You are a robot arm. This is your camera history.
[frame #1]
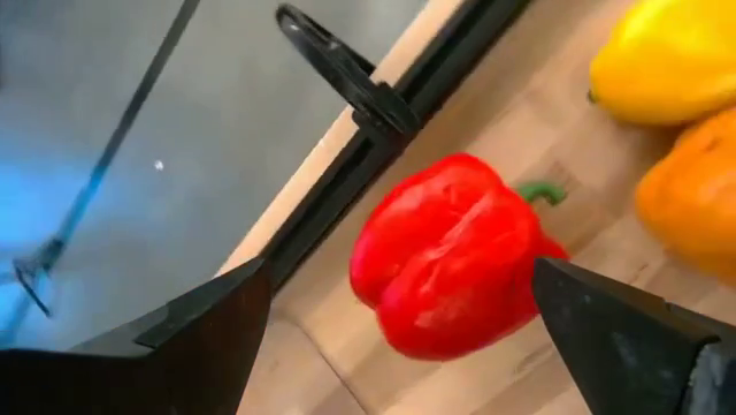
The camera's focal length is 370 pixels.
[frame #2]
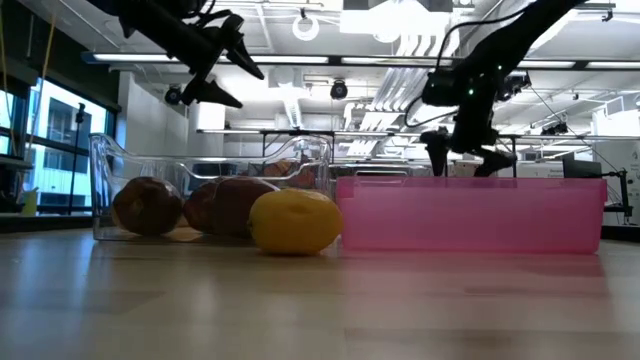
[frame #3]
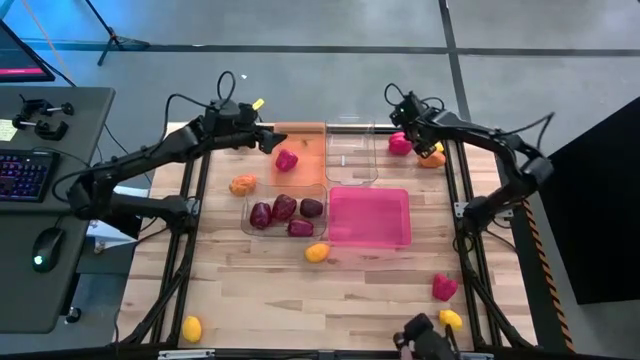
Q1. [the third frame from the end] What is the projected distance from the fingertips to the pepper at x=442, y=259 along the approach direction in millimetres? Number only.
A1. 23

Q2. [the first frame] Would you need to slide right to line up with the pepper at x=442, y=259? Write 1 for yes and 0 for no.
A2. 1

